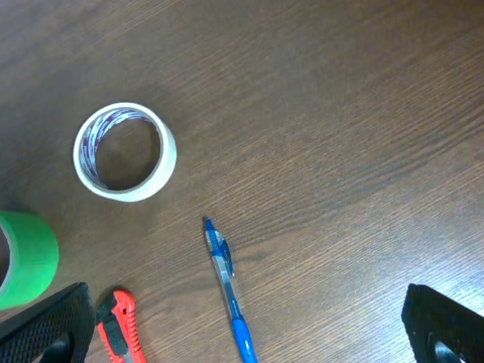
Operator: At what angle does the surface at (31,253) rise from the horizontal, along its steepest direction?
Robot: About 90°.
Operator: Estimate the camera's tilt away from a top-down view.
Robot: About 12°.
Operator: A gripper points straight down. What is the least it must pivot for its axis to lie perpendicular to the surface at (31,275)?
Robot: About 89°.
